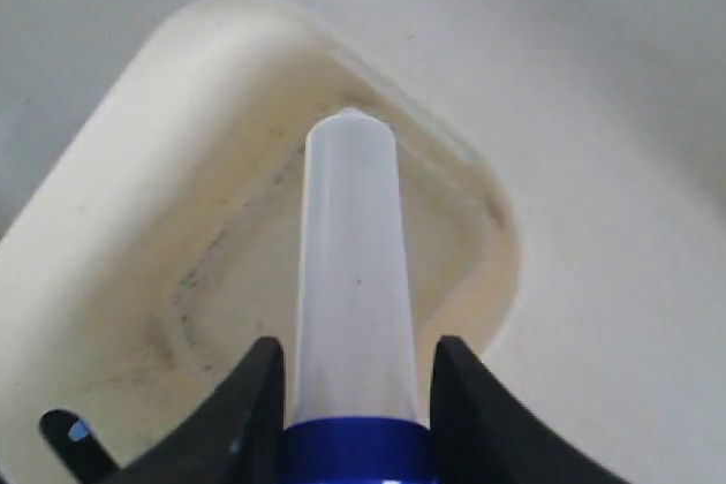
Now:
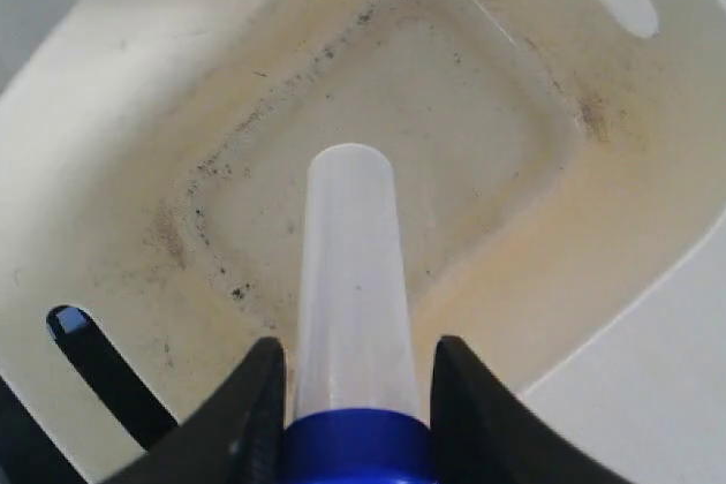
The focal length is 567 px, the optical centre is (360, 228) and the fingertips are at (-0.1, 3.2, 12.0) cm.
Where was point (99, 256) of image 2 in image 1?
[91, 365]
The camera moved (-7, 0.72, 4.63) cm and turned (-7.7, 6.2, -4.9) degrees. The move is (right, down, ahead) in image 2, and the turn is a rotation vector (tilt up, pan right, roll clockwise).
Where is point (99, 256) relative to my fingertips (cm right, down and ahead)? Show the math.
Same point in image 1: (91, 365)
Lens distortion: small
Corrected for the turn = (91, 365) rotated by (7.7, -6.2, 4.9) degrees = (10, 265)
Disparity in x = 10 − 99 = -89 px
Pixels from centre = 10 − 360 = -350 px
Depth = (focal length × move right − pixels from centre × move ahead) ÷ disparity = (567 × (-7) − (-350) × 4.63) ÷ (-89) = (-3969 − (-1620.5)) ÷ (-89) = -2348.5 ÷ (-89) = 26.4 cm
Right of the camera = (x − centre x) × depth ÷ focal length = (99 − 360) × 26.4 ÷ 567 = -12.2 cm
Down from the camera = (y − centre y) × depth ÷ focal length = (256 − 228) × 26.4 ÷ 567 = 1.3 cm
Offset = (right, down, depth) − fingertips = (-12.2, 1.3, 26.4) − (-0.1, 3.2, 12.0) = (-12.1, -1.9, 14.4) cm
Between the fingers? no
